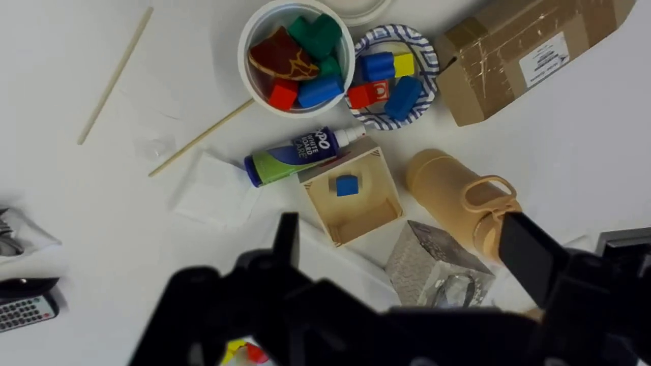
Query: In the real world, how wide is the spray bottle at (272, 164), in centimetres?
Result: 5.0 centimetres
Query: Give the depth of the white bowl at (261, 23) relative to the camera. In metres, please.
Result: 0.489 metres
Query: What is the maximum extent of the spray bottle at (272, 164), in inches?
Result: 7.5 inches
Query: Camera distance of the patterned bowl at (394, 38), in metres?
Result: 0.533 metres
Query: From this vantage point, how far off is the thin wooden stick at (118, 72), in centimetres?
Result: 51.7 centimetres
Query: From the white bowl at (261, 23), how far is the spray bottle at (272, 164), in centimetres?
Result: 19.3 centimetres
